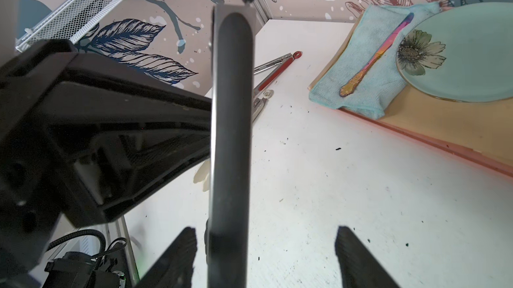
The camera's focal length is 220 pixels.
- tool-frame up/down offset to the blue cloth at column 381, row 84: down: 0.047 m
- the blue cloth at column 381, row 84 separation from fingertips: 0.375 m
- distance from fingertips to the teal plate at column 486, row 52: 0.437 m
